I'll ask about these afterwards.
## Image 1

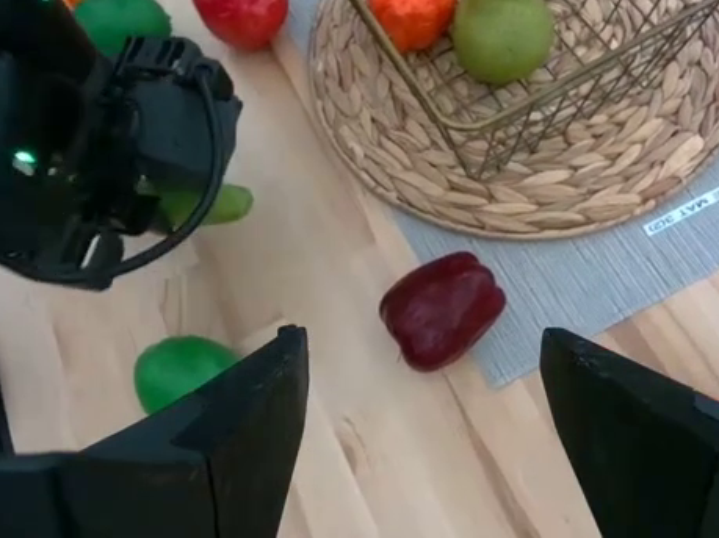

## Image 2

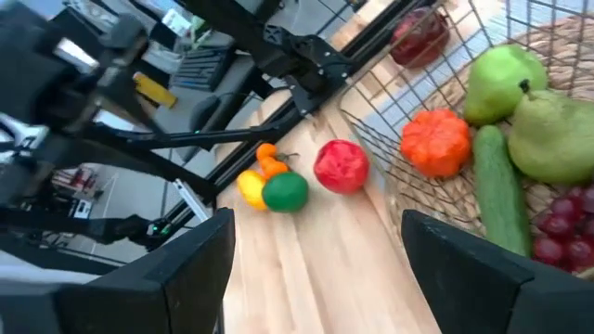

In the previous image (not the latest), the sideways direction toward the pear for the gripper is right.
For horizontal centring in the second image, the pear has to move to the left.
